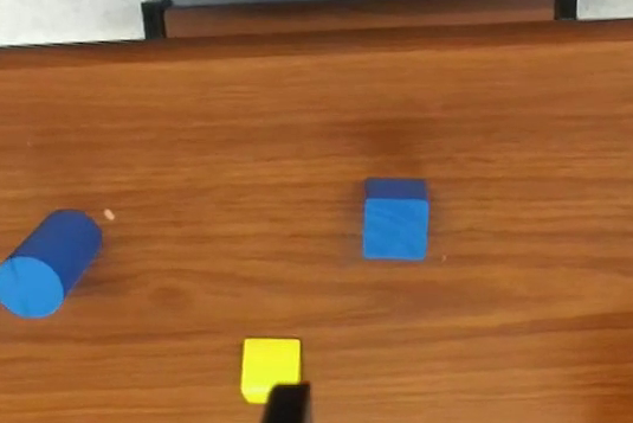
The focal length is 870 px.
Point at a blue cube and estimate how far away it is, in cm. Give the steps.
Position in the image: (396, 209)
Endpoints: (395, 260), (397, 179)
Apparent span = √((397 - 395)² + (260 - 179)²) = 81 px
Actual span ≈ 3.9 cm
Distance from the camera = focal length × actual span / apparent span = 870 × 3.9 / 81 = 41.9 cm
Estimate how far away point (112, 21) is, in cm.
109.3
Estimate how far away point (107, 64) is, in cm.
39.3
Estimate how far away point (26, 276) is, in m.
0.38
